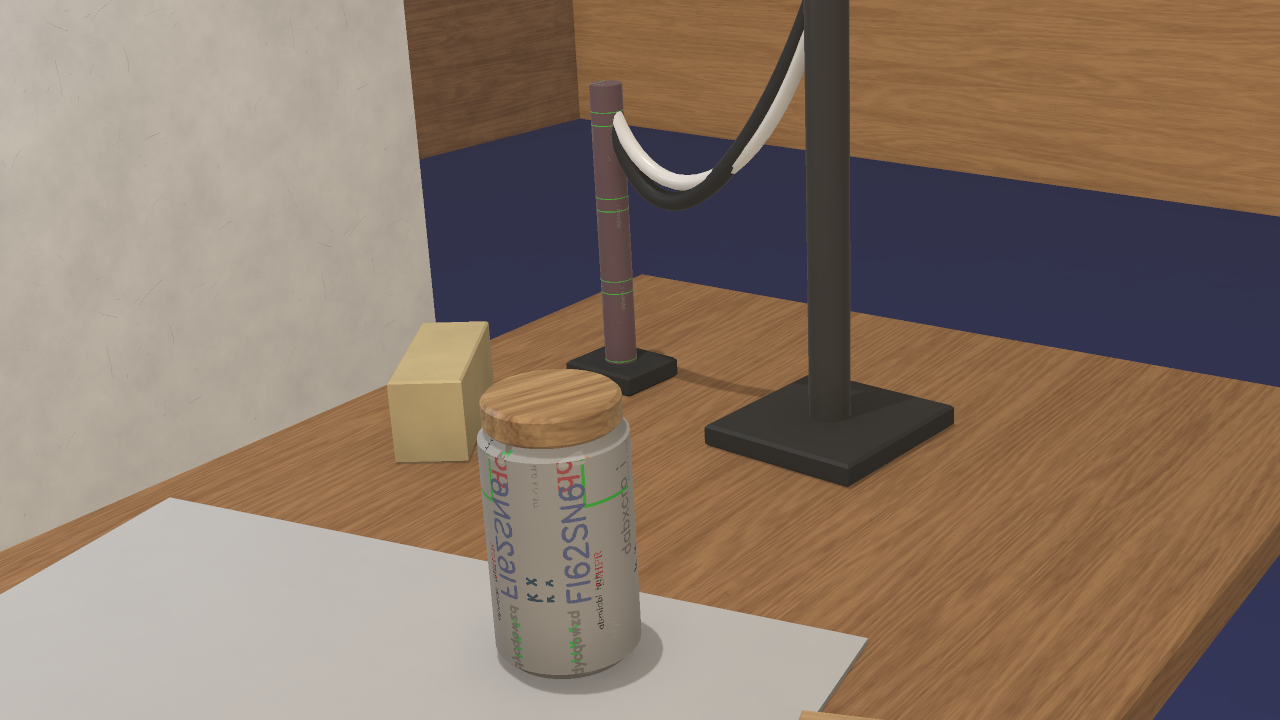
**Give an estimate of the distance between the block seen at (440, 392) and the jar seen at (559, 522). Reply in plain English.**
About 0.290 m.

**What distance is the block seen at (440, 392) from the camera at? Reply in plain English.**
0.969 m, roughly.

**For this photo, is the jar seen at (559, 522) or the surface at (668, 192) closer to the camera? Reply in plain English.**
Should be the jar seen at (559, 522).

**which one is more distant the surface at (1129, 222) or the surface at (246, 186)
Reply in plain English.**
My answer is the surface at (1129, 222).

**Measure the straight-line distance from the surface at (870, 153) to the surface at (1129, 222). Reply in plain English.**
The distance is about 0.962 m.

